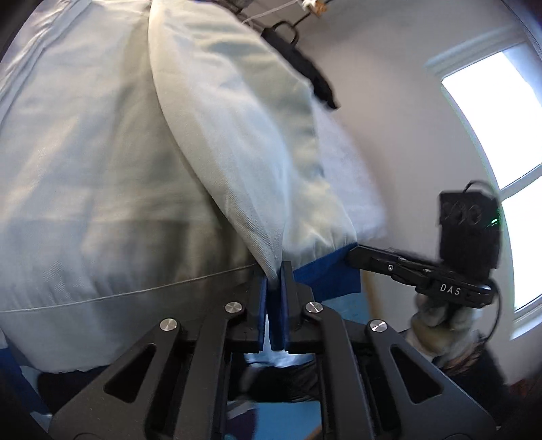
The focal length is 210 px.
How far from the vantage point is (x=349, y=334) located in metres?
0.063

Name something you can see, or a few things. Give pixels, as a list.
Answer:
- white jacket (112, 161)
- blue band (324, 278)
- bright window (502, 143)

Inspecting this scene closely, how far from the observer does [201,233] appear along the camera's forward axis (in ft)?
0.405

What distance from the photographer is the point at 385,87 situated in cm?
93.8

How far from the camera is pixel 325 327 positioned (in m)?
0.063

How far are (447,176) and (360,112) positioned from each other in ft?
2.077

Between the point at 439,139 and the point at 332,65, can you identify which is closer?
the point at 439,139

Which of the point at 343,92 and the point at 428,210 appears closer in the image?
the point at 428,210

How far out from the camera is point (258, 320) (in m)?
0.072

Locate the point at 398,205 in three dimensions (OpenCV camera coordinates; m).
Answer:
(0.692, -0.044, 0.984)

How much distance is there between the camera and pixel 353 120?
110.9 centimetres

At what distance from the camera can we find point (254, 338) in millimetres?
64

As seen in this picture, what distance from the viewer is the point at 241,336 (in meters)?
0.064

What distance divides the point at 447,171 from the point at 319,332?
1.180m

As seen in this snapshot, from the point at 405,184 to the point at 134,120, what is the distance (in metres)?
1.173

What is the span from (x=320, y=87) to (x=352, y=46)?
1.089 meters

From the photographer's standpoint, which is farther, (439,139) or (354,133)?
(354,133)

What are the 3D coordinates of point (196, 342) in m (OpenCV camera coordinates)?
(-0.027, 0.046, 0.061)
